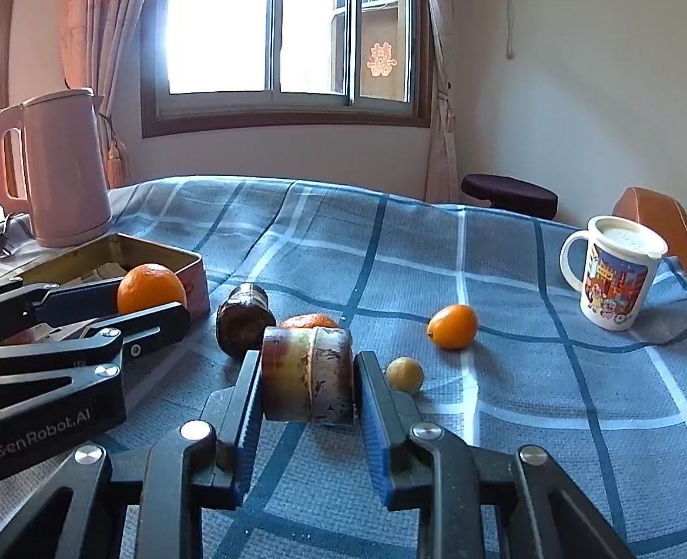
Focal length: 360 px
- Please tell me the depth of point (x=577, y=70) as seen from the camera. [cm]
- 165.6 centimeters
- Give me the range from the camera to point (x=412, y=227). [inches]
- 17.0 inches
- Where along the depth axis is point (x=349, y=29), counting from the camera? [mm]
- 1598 millimeters
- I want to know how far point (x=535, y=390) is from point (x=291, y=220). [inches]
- 13.4 inches
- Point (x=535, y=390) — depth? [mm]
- 233 millimeters
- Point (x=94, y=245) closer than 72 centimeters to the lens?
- yep
